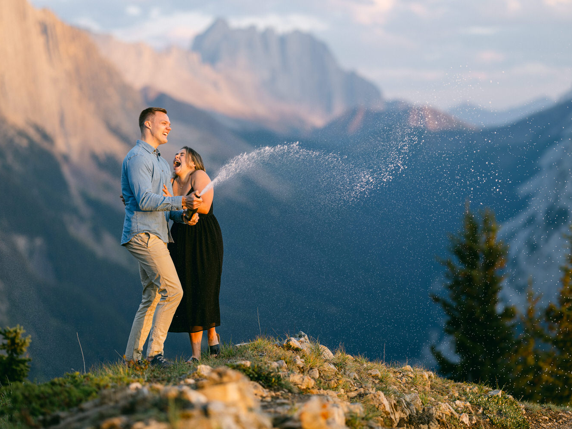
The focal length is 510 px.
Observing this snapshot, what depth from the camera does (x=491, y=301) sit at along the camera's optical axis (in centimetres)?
2721

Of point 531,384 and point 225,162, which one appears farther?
point 531,384

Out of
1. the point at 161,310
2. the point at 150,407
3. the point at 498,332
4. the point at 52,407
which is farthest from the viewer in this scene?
the point at 498,332

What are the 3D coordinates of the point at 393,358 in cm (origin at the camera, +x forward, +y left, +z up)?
(1002, -209, -281)

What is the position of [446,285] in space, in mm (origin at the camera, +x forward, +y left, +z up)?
(27678, -8632, -3788)

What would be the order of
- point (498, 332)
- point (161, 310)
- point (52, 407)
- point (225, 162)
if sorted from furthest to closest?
1. point (498, 332)
2. point (225, 162)
3. point (161, 310)
4. point (52, 407)

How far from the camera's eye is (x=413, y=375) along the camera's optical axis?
9.23m

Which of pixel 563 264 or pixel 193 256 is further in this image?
pixel 563 264

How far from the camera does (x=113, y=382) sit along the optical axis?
5.28 metres

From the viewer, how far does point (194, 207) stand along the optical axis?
6.61 m

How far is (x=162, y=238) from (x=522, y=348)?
27.3 metres

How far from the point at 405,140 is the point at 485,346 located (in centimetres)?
1583

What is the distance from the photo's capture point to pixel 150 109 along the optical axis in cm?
714

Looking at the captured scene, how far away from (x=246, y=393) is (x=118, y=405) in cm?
101

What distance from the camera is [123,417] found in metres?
3.57

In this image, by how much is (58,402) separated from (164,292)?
88.9 inches

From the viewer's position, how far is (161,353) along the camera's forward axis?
6.99 meters

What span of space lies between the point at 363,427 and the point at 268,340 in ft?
12.0

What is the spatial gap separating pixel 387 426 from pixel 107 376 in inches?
138

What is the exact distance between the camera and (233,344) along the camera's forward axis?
8.23m

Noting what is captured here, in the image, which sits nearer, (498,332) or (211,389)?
(211,389)

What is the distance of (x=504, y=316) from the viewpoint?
2756cm

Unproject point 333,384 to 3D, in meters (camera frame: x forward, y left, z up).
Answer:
(6.89, -0.64, -2.29)
